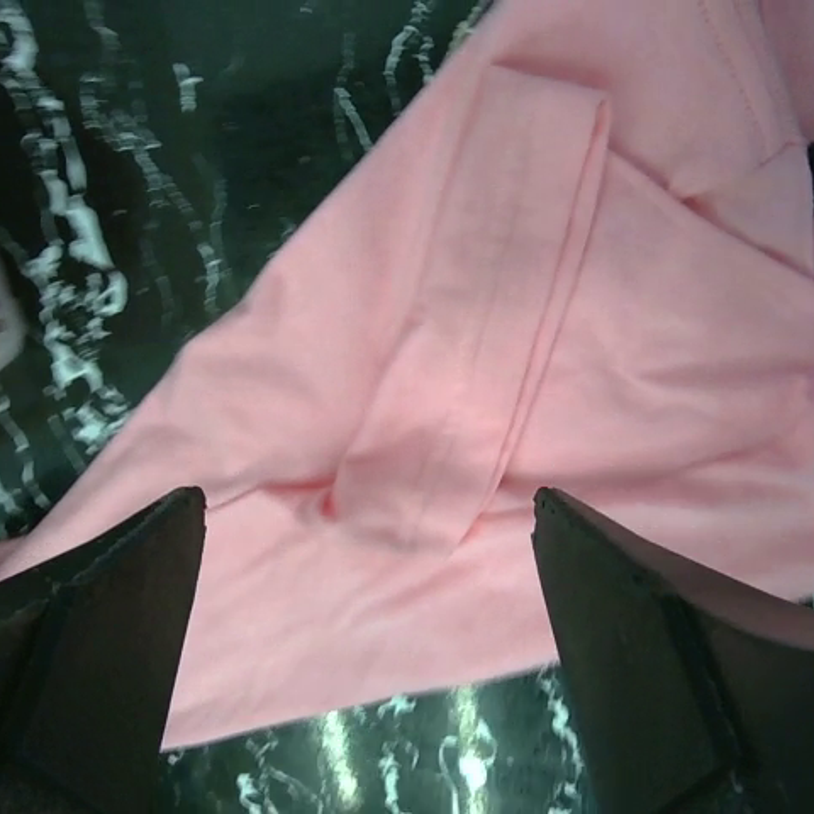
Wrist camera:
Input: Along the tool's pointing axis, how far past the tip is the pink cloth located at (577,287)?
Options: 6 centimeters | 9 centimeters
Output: 9 centimeters
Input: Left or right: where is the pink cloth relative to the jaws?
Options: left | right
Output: right
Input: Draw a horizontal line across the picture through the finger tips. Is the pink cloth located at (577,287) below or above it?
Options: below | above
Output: above
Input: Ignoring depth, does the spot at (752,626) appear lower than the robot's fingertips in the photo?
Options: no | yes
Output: yes
